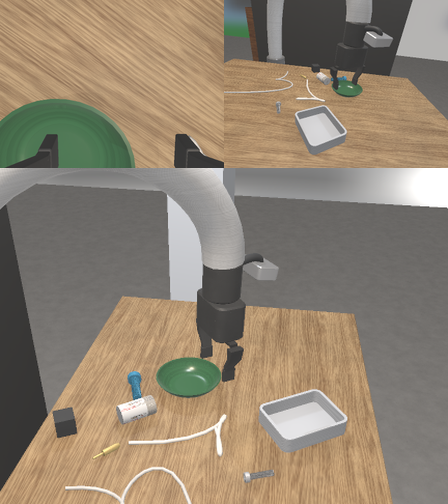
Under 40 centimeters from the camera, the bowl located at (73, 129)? yes
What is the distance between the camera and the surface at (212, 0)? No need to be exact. Maybe 21 centimeters.
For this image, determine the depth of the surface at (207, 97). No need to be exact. Its depth is about 23 centimeters.
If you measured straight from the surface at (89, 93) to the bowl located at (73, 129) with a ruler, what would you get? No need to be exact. It comes to 3 centimeters.
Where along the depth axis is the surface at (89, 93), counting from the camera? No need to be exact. Roughly 22 centimeters.
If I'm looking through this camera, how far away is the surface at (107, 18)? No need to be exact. 21 centimeters.
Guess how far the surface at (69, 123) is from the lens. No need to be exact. Somewhere near 22 centimeters.
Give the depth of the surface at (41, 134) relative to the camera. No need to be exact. Looks like 22 centimeters.
